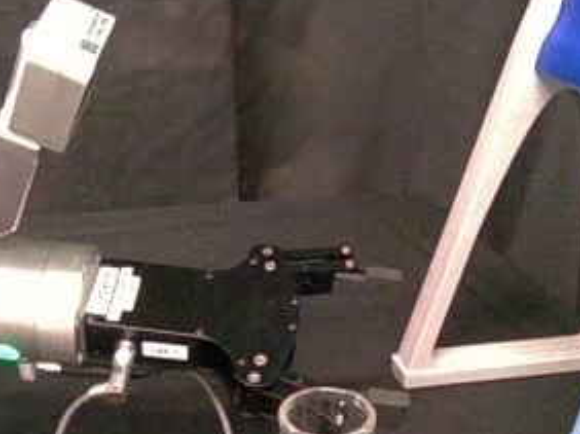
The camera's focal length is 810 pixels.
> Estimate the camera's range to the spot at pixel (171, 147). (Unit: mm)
789
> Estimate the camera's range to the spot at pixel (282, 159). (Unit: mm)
843
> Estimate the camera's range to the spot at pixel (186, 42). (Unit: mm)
751
